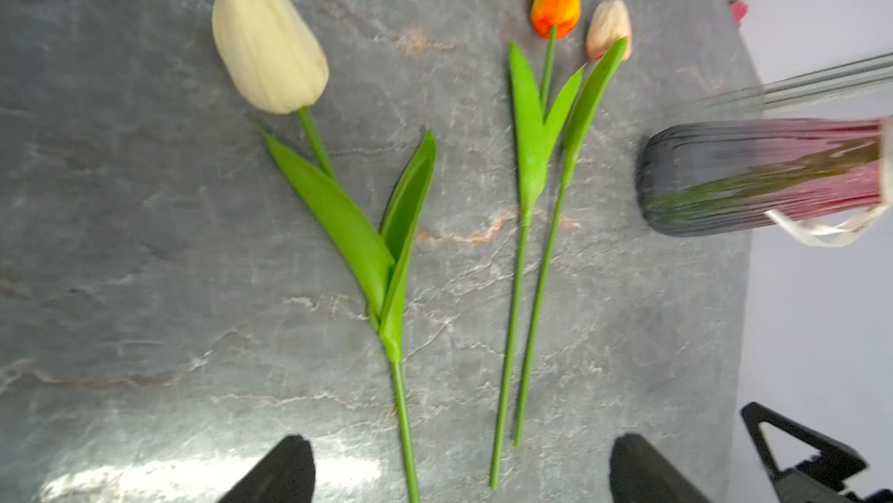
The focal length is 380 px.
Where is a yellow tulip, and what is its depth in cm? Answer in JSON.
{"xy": [266, 43], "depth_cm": 13.5}
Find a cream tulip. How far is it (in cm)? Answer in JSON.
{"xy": [610, 24], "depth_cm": 29.4}
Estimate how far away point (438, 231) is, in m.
0.220
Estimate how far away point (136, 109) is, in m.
0.134
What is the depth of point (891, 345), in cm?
51.6
